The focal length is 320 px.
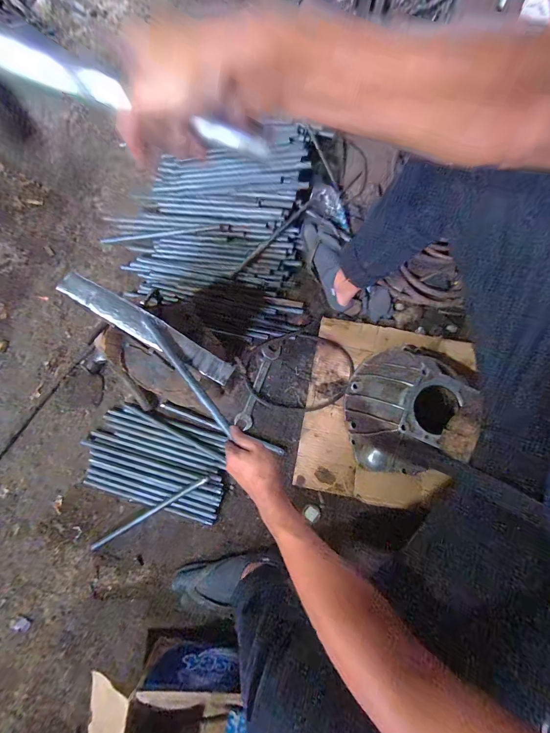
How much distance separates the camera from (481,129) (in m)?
0.234

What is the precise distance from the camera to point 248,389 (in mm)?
837

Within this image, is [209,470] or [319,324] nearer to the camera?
[209,470]

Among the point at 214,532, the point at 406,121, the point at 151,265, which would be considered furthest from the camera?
the point at 151,265

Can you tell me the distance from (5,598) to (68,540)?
175 mm

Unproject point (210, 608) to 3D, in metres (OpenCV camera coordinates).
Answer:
(-0.142, 0.534, 0.710)

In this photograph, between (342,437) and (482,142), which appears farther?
(342,437)

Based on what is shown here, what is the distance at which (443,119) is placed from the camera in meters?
0.232

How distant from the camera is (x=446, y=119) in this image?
0.232m

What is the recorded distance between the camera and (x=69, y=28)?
111.5 centimetres

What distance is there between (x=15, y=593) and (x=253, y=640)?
62.7 cm

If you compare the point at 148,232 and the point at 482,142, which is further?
the point at 148,232

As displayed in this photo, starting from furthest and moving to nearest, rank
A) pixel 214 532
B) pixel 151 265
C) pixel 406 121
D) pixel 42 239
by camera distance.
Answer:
pixel 42 239
pixel 151 265
pixel 214 532
pixel 406 121

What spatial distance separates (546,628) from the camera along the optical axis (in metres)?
0.380

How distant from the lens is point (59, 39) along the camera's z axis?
1107 mm

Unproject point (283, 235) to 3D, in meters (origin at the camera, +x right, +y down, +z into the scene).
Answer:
(0.023, -0.350, 0.859)

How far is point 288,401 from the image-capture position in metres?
0.841

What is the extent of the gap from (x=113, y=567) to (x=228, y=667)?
343 millimetres

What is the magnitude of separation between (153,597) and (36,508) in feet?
1.179

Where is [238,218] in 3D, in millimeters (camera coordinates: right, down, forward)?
(-95, -385, 837)

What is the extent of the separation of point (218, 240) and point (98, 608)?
93.1 cm

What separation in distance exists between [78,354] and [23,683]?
0.754 metres

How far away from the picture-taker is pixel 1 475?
80.2 cm
